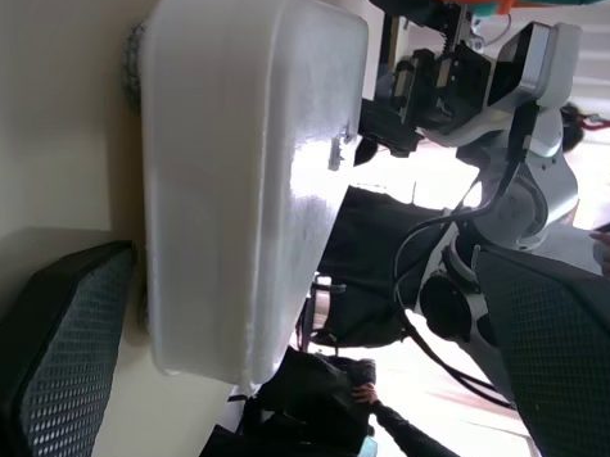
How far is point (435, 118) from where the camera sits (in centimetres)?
32.1

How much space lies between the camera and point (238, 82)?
2.91 inches

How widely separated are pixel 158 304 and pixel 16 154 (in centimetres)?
3.6

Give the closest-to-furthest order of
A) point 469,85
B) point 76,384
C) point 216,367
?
1. point 76,384
2. point 216,367
3. point 469,85

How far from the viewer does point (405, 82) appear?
1.086 ft

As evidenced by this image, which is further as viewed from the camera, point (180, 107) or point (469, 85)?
point (469, 85)

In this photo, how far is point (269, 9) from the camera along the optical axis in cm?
7.4

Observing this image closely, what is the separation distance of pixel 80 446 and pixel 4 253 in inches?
1.19

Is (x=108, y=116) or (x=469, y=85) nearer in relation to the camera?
(x=108, y=116)

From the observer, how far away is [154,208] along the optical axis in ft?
0.270

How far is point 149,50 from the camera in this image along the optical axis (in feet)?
0.242

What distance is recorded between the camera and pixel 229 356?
0.309 feet

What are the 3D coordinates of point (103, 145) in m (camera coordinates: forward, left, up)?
(0.087, 0.036, 0.015)

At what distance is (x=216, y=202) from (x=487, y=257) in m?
0.055

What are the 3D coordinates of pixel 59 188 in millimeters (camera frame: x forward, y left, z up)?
(80, 40, 7)

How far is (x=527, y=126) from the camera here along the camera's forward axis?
0.291 m

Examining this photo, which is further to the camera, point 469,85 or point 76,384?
point 469,85

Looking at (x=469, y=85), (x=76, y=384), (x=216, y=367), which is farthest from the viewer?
(x=469, y=85)

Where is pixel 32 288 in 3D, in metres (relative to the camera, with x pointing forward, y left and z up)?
(0.067, 0.038, -0.008)

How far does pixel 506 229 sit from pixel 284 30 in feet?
1.087

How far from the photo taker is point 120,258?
0.261 ft
